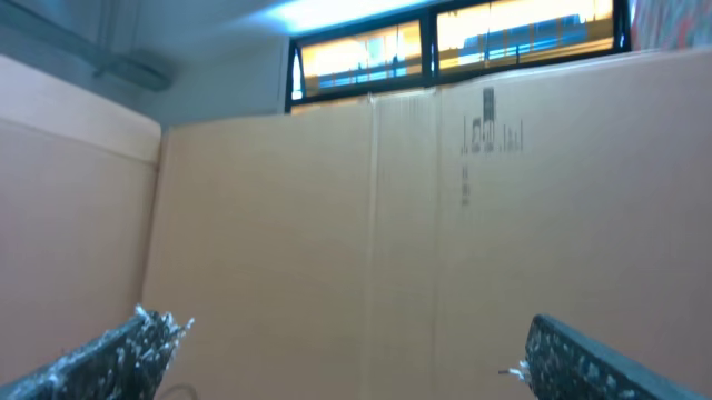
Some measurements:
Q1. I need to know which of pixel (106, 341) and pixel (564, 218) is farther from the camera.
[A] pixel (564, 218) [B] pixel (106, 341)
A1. A

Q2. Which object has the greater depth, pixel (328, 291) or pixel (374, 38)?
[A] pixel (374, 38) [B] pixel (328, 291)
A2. A

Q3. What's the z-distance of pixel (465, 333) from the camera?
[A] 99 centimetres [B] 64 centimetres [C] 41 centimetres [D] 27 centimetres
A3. B

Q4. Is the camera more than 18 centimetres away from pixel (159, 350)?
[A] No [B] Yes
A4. A

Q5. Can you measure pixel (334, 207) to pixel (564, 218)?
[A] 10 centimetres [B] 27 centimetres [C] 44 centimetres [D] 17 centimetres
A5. C

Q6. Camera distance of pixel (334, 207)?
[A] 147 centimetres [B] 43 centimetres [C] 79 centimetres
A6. C

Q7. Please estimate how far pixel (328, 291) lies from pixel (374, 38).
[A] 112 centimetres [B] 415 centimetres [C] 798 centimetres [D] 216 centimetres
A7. D

